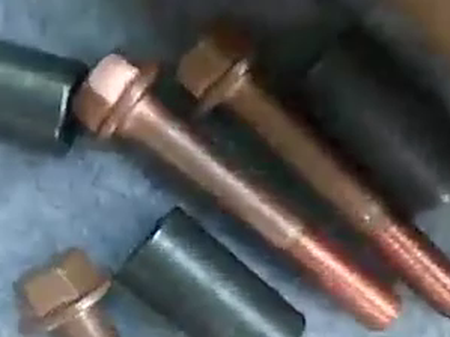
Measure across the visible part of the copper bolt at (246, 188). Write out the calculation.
True size: about 7.4 cm
Endpoints: (88, 77), (393, 291)
Size in the image = sqrt((393 - 88)^2 + (291 - 77)^2) = 373 px
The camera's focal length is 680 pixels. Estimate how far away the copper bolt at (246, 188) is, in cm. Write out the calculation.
Depth = focal length * true size / size in the image = 680 * 7.4 / 373 = 13.5 cm
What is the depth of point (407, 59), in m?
0.140
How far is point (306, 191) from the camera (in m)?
0.139
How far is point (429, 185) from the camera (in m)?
0.131
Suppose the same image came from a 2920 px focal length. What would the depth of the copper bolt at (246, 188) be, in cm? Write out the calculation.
Depth = focal length * true size / size in the image = 2920 * 7.4 / 373 = 57.9 cm
